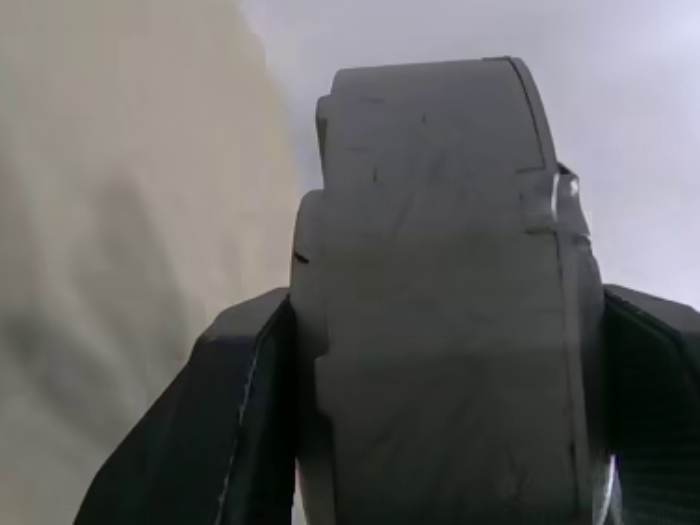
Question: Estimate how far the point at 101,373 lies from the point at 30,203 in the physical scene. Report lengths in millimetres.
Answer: 62 millimetres

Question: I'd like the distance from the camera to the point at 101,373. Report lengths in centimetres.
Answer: 25.4 centimetres

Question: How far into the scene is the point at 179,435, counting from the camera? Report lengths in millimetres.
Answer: 69 millimetres

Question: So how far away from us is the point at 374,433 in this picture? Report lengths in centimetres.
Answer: 8.2 centimetres

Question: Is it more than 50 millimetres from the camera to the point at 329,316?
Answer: Yes

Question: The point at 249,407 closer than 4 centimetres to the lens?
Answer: No

